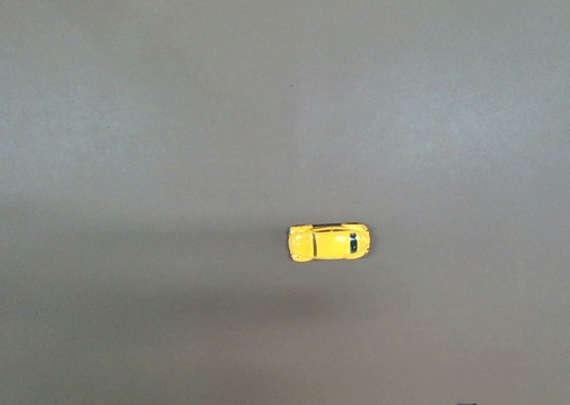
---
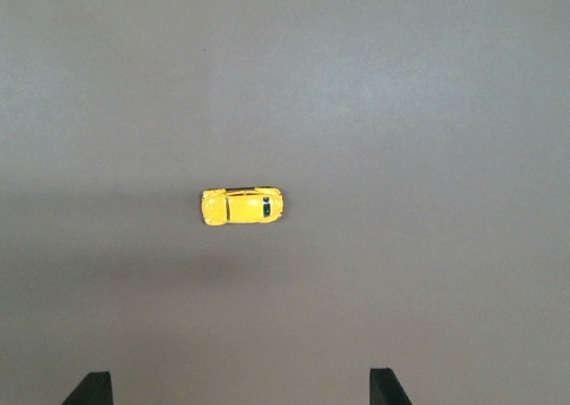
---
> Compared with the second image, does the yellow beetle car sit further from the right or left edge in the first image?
left
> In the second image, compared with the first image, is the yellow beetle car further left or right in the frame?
left
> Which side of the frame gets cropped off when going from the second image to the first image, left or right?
right
